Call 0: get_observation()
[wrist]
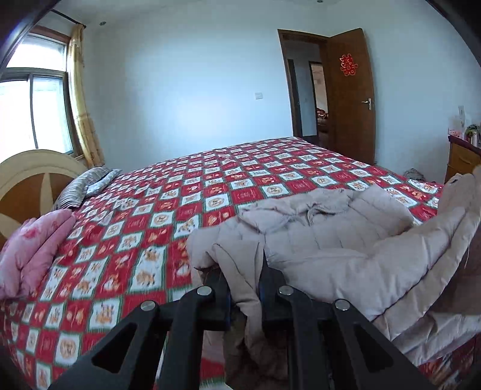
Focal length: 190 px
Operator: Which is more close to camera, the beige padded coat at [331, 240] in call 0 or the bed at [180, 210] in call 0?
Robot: the beige padded coat
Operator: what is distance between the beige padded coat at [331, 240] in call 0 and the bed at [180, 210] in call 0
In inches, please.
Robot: approx. 18.1 in
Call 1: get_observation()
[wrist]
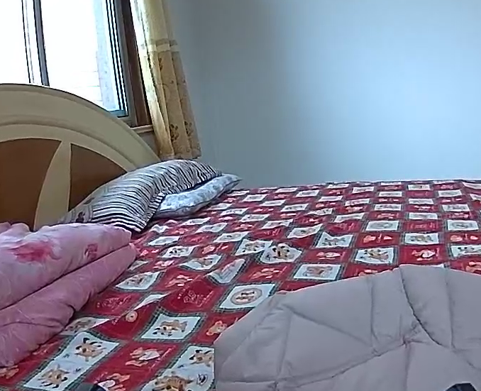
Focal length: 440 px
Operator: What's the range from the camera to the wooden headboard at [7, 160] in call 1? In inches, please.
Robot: approx. 47.9 in
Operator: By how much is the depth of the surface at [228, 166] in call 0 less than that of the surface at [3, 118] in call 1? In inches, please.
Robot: 11.8 in
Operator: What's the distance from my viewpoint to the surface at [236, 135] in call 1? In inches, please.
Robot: approx. 101.3 in
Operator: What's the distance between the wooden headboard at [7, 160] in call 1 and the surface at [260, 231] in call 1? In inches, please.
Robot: approx. 31.9 in
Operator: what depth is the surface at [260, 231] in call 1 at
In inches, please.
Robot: approx. 42.0 in
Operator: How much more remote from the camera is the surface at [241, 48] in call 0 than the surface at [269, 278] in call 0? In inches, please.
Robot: approx. 62.6 in
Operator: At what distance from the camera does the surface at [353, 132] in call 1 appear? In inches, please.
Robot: approx. 91.7 in
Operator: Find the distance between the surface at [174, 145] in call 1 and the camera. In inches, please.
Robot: approx. 78.4 in
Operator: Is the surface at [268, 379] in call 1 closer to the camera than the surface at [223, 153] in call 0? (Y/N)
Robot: Y
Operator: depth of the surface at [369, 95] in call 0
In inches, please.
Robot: approx. 60.2 in
